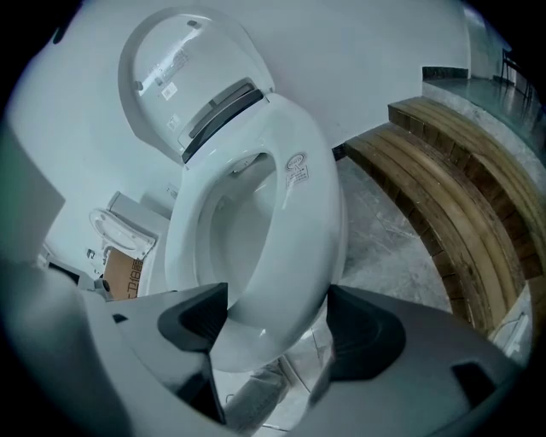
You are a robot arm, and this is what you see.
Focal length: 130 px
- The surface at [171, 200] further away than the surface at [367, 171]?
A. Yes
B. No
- A
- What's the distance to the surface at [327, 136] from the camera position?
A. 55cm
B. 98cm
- A
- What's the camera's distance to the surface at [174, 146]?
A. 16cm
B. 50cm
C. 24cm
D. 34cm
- D
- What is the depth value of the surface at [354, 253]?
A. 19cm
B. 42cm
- B
